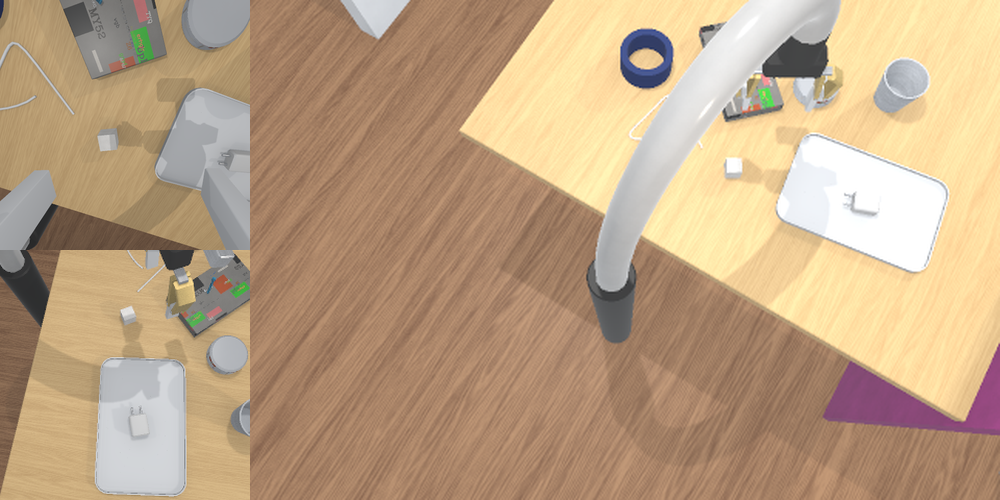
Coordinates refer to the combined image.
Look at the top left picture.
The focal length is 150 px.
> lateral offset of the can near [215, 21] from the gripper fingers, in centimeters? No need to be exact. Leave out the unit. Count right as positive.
10
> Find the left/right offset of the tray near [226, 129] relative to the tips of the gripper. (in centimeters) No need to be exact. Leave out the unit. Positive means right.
17
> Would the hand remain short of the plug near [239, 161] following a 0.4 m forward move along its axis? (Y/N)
N.
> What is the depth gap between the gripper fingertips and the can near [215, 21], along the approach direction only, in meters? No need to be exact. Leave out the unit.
0.15
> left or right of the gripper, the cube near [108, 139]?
left
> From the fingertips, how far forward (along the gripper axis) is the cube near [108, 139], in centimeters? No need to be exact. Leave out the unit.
15
